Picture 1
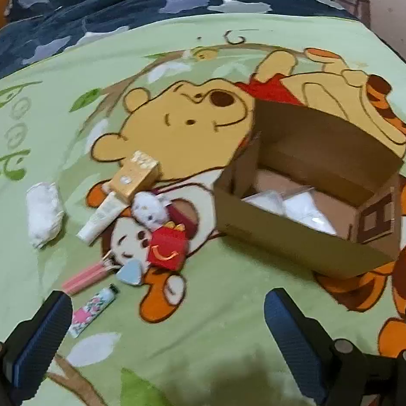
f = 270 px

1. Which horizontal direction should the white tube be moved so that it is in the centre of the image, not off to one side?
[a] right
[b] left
[a]
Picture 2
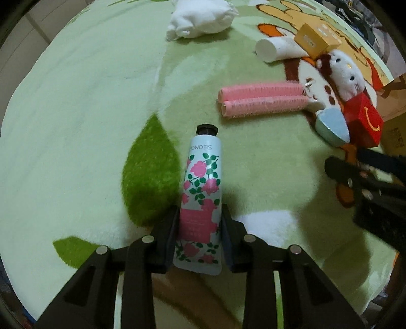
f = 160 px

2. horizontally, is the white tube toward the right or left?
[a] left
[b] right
[b]
